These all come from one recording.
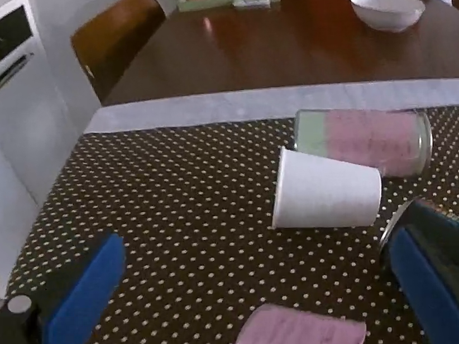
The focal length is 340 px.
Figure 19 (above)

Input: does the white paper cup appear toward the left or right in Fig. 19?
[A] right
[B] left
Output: A
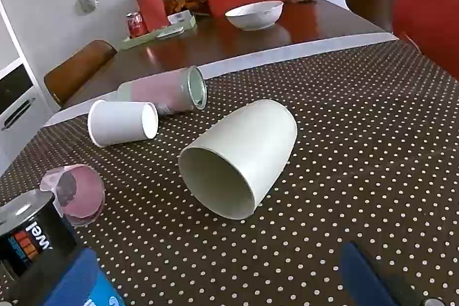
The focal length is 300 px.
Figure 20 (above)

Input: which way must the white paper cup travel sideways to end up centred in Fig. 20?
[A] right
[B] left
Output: A
